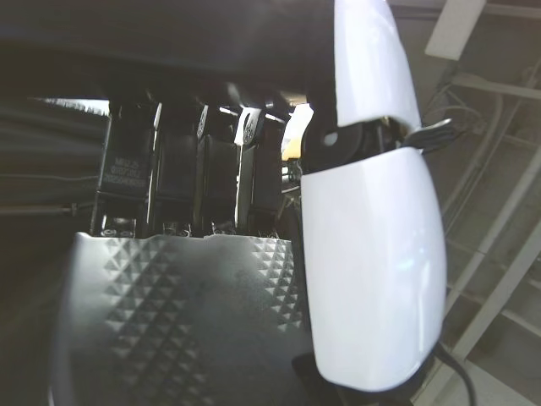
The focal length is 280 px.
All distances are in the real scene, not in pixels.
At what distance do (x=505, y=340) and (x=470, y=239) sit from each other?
0.885 metres

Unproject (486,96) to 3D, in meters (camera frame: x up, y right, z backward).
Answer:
(0.820, 1.337, -1.770)

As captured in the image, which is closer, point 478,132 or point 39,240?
point 39,240

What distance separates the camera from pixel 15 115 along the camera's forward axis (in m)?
0.502

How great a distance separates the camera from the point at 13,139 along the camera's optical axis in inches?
18.98

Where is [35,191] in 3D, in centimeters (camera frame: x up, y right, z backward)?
(5.4, -42.1, -47.4)

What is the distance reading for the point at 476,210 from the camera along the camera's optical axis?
2.143 meters

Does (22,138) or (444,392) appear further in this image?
(444,392)

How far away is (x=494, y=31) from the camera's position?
1.579 metres

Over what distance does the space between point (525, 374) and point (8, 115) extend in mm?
3306

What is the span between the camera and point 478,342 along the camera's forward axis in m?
2.378

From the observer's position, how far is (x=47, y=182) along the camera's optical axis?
49.5 cm

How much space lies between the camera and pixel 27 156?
0.490 metres

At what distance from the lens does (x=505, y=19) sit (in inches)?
60.15

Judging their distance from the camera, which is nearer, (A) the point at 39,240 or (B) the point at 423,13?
(A) the point at 39,240

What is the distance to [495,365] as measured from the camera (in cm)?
229.9

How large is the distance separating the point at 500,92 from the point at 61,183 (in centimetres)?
229.5

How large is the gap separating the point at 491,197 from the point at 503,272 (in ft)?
1.889

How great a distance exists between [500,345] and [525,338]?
0.652 feet

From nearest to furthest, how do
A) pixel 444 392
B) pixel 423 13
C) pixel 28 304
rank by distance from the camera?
1. pixel 28 304
2. pixel 423 13
3. pixel 444 392

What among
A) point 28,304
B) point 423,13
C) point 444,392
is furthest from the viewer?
point 444,392

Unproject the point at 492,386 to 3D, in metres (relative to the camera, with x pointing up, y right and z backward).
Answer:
(-1.350, 1.755, -2.241)

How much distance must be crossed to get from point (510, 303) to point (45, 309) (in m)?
2.706
